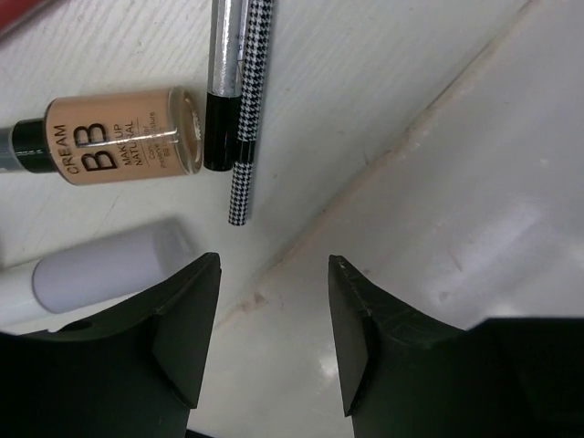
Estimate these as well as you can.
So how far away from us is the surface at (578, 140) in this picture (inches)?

7.0in

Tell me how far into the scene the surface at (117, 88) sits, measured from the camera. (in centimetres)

15.6cm

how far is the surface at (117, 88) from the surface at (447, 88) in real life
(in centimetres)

14.9cm

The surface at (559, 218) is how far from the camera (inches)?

7.9in

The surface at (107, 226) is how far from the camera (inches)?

7.5in

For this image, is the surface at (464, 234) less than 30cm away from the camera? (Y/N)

Y

